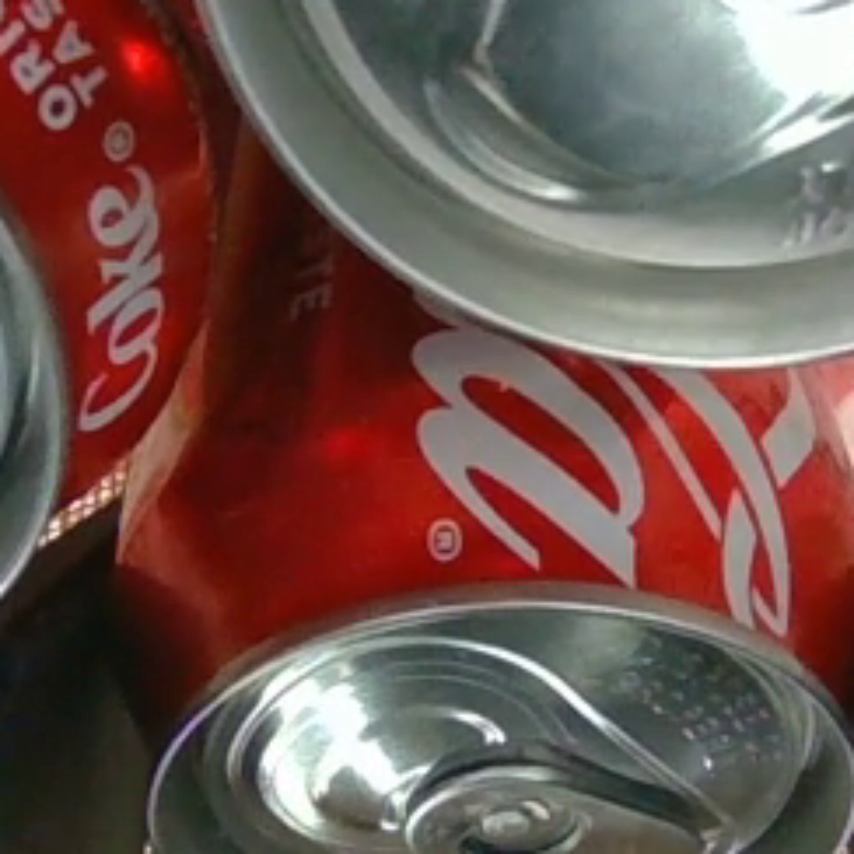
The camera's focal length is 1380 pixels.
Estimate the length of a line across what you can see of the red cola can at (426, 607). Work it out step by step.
Physical span ≈ 5.4 cm
Edges: (132, 505), (853, 756)
Span in pixels = √((853 − 132)² + (756 − 505)²) = 763 px
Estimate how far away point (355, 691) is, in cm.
8.8
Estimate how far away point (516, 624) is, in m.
0.086
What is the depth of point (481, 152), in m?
0.064
